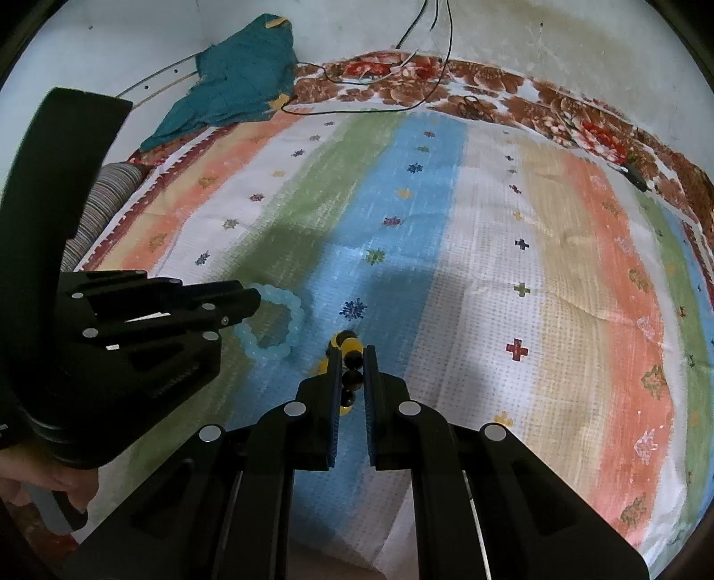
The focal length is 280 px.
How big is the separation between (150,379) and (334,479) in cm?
14.8

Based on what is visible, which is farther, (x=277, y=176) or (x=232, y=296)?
(x=277, y=176)

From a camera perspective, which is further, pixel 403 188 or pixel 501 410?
pixel 403 188

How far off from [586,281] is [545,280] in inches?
2.37

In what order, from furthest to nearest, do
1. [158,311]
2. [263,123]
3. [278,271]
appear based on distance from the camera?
[263,123]
[278,271]
[158,311]

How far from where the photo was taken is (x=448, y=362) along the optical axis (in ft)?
0.644

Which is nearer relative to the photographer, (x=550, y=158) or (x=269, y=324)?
(x=269, y=324)

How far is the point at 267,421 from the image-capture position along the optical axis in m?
0.071

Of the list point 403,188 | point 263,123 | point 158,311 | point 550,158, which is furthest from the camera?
point 263,123

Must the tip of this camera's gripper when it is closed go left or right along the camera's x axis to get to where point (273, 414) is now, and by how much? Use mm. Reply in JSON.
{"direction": "left", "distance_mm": 26}

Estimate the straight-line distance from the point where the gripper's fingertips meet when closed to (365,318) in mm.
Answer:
98

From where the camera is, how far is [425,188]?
1.041 feet

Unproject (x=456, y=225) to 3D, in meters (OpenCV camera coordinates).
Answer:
(0.107, -0.070, 0.275)

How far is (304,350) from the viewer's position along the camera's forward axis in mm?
215

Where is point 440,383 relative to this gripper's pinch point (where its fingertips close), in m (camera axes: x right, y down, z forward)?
(0.061, 0.031, 0.059)

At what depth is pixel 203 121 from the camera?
56.2cm

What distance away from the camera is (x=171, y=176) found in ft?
1.456

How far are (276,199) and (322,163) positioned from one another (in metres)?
0.095

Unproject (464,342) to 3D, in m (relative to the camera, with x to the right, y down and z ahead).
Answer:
(0.085, 0.040, 0.202)

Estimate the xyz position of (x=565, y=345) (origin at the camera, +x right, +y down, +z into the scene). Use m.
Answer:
(0.181, 0.047, 0.184)

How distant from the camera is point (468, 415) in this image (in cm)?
17.2

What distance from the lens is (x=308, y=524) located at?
13.7 centimetres

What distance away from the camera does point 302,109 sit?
1.746 ft

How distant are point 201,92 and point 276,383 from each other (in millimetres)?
822

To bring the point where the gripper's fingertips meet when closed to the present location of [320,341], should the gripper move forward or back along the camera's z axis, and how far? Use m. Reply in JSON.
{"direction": "forward", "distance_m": 0.089}

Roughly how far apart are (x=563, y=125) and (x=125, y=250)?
3.051 ft
